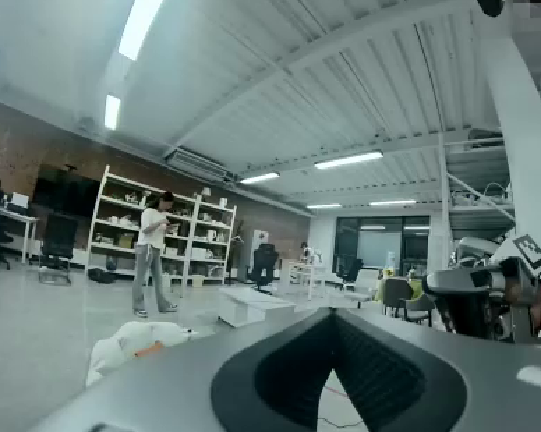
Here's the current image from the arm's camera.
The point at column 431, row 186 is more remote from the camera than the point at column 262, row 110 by 0.9 m.
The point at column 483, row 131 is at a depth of 0.9 m.
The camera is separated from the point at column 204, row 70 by 2.2 m.
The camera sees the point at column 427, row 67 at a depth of 1.3 m.
